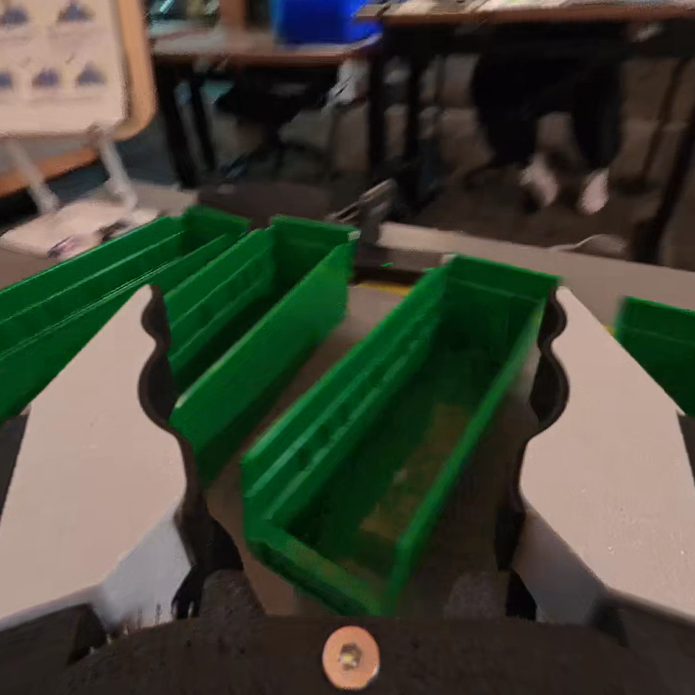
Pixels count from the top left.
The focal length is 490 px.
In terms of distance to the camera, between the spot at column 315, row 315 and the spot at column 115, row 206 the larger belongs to the spot at column 115, row 206.
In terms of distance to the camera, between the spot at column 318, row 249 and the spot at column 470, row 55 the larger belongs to the spot at column 470, row 55.
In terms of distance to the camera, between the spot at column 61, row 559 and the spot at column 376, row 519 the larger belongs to the spot at column 376, row 519.
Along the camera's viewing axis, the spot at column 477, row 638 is 5.3 centimeters out.
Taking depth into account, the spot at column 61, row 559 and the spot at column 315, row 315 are 40.9 centimeters apart.
